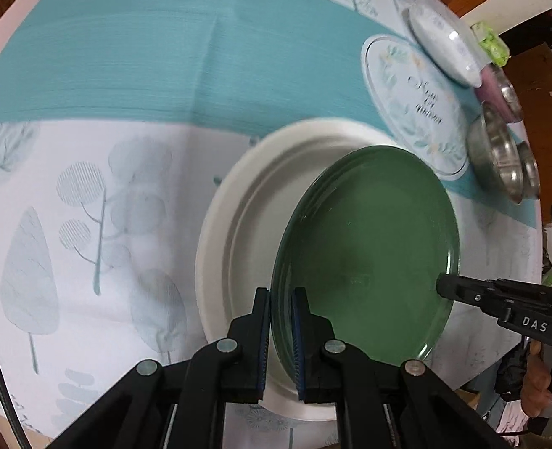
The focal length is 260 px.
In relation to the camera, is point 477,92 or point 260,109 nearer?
point 260,109

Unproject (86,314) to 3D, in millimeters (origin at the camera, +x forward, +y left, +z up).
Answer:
(125, 120, -56)

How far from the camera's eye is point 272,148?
0.157 metres

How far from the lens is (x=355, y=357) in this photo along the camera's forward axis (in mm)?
72

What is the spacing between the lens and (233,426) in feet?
0.478

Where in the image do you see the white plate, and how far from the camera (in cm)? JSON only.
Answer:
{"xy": [238, 236], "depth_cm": 14.9}

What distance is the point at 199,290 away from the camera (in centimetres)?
13.5

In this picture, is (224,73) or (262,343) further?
(224,73)

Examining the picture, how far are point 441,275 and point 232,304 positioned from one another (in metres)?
0.172

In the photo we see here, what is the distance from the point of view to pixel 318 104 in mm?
196

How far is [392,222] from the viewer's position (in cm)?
16.6

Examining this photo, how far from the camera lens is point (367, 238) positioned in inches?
6.25

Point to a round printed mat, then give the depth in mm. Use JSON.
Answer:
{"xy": [414, 102], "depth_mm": 244}

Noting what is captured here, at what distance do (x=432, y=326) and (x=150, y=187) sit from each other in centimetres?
24.0

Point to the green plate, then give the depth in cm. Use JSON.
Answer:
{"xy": [368, 253], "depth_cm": 15.9}

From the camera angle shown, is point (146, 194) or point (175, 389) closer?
point (175, 389)

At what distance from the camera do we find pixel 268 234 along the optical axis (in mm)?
167

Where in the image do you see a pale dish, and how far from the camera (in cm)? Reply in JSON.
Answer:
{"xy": [444, 45], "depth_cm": 31.7}

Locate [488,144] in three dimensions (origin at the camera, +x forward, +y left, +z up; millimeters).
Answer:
(218, -251, 96)

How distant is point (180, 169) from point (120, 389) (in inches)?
5.20

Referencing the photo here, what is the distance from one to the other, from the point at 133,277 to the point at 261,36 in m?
0.217
